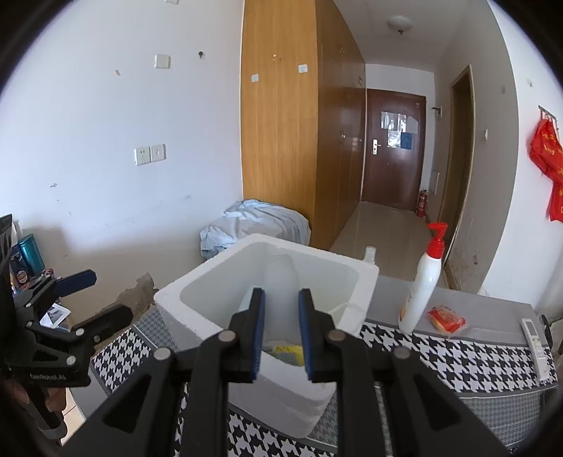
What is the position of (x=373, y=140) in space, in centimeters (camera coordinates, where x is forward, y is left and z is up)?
(314.2, -154.8, 166.9)

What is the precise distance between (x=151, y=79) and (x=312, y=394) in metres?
1.288

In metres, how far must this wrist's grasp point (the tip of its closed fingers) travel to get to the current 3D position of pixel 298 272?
0.148

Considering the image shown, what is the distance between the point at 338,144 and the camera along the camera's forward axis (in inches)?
67.47

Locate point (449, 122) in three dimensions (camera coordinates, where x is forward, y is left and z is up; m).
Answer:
(1.777, -2.094, 1.458)

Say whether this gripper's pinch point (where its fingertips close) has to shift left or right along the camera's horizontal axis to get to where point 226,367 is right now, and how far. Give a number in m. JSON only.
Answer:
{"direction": "left", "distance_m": 0.020}

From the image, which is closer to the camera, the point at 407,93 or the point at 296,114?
the point at 296,114

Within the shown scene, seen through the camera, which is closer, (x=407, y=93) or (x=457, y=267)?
(x=457, y=267)

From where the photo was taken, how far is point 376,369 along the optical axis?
60mm

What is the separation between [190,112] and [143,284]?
1018 millimetres

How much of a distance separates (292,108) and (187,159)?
2.416ft

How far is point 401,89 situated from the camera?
8.218 feet

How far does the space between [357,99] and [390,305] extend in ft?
9.109

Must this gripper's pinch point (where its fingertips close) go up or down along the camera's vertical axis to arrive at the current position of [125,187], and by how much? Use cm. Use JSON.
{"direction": "up", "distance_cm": 28.7}

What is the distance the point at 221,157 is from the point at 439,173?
2.804 m

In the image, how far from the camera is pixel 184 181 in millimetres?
1137

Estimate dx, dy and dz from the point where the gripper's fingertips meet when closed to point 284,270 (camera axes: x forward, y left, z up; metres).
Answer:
(0.015, -0.001, 0.015)

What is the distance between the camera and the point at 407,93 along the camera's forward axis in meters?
2.482

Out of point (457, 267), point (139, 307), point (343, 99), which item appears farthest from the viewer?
point (343, 99)

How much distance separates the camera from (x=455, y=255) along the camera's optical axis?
4.994 feet

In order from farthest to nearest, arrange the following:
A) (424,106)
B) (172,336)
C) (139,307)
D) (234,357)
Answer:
(424,106) > (139,307) > (172,336) > (234,357)

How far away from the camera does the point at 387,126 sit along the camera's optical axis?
2921 millimetres

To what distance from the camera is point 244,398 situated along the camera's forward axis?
0.170 meters

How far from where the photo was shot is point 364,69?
2.542m

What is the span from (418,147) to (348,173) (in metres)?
1.746

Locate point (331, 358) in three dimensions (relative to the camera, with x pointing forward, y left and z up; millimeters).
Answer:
(69, -18, -43)

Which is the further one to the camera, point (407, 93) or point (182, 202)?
point (407, 93)
